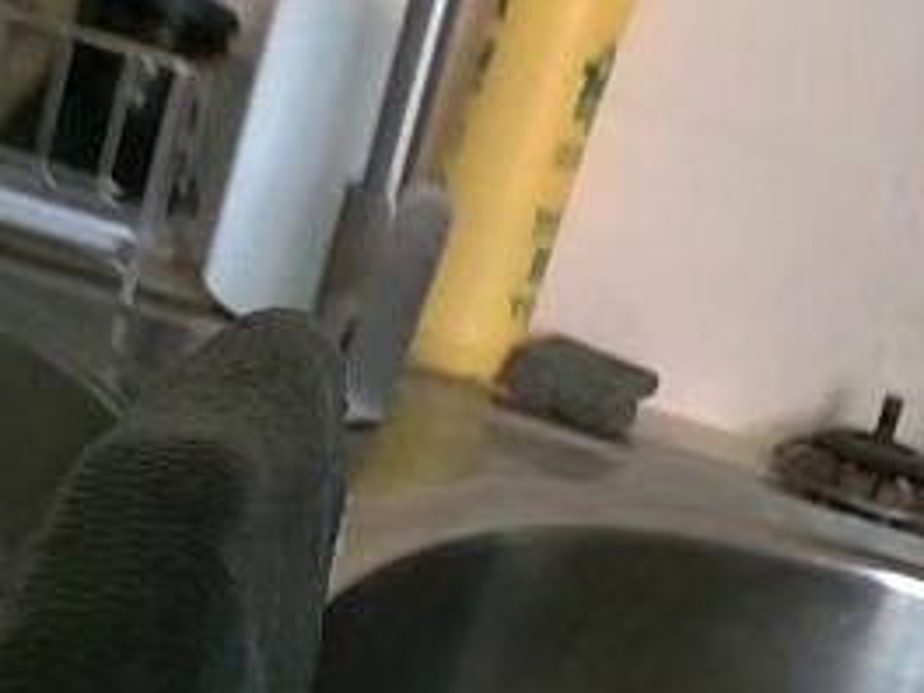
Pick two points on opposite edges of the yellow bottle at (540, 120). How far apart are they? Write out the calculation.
Physical size ≈ 4.7 cm
Endpoints: (468, 91), (585, 138)
Size in the image = √((585 - 468)² + (138 - 91)²) = 126 px
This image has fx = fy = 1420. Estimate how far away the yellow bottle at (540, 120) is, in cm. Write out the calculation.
Depth = focal length · physical size / size in the image = 1420 · 4.7 / 126 = 53.0 cm
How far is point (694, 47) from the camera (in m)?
0.557
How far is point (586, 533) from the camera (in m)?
0.446
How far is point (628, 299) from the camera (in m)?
0.572
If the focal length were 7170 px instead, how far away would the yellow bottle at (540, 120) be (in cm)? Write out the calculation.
Depth = focal length · physical size / size in the image = 7170 · 4.7 / 126 = 267.5 cm
